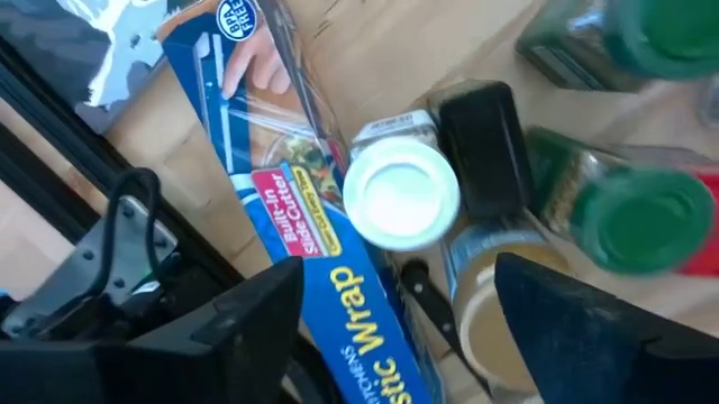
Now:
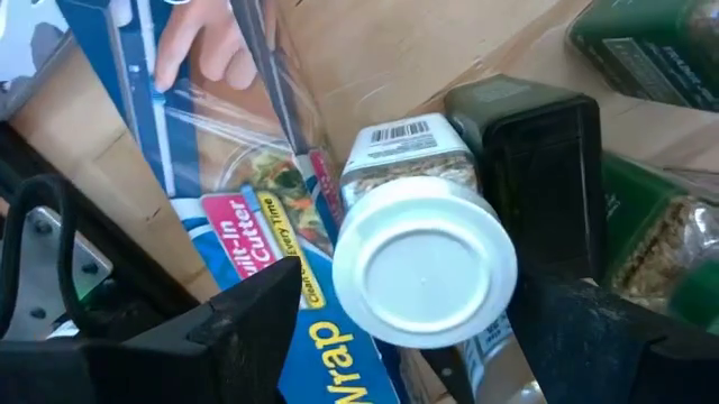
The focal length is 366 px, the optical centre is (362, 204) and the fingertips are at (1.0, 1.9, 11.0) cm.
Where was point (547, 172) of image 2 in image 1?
[483, 134]
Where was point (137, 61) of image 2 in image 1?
[211, 79]
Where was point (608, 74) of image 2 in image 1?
[546, 74]
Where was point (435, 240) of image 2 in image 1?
[407, 170]
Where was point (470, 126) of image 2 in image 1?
[436, 111]
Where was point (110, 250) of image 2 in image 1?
[177, 230]
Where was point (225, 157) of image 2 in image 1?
[268, 142]
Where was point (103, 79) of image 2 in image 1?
[188, 92]
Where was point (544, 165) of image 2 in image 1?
[480, 129]
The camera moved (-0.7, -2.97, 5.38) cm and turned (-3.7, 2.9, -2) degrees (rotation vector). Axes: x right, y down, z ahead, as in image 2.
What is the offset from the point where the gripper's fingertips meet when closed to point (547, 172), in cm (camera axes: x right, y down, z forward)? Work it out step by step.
Match in image 1: (483, 134)
Lens distortion: small
With the camera's turn undone = (483, 134) rotated by (3.7, -2.9, 2) degrees = (467, 114)
Disparity in x = 467 - 547 = -80 px
Pixels from centre = 467 - 362 = 105 px
Depth = (focal length · move right - pixels from centre · move ahead) / disparity = (366 · (-0.7) - 105 · 5.38) / (-80) = (-256.2 - 564.9) / (-80) = -821.1 / (-80) = 10.3 cm
Right of the camera = (x - centre x) · depth / focal length = (547 - 362) · 10.3 / 366 = 5.2 cm
Down from the camera = (y - centre y) · depth / focal length = (172 - 204) · 10.3 / 366 = -0.9 cm
Offset = (right, down, depth) - fingertips = (5.2, -0.9, 10.3) - (1.0, 1.9, 11.0) = (4.2, -2.8, -0.7) cm
If I closed now, would that point be between the fingertips? no
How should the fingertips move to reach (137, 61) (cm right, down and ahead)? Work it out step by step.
Match in image 1: (211, 79)
Lens distortion: small
With the camera's turn undone = (211, 79) rotated by (3.7, -2.9, 2) degrees = (190, 43)
Disparity in x = 190 - 137 = 53 px
Pixels from centre = 190 - 362 = -172 px
Depth = (focal length · move right - pixels from centre · move ahead) / disparity = (366 · (-0.7) - (-172) · 5.38) / 53 = (-256.2 - (-925.36)) / 53 = 669.16 / 53 = 12.6 cm
Right of the camera = (x - centre x) · depth / focal length = (137 - 362) · 12.6 / 366 = -7.7 cm
Down from the camera = (y - centre y) · depth / focal length = (61 - 204) · 12.6 / 366 = -4.9 cm
Offset = (right, down, depth) - fingertips = (-7.7, -4.9, 12.6) - (1.0, 1.9, 11.0) = (-8.7, -6.8, 1.6) cm
If I closed now, would that point be between the fingertips? no
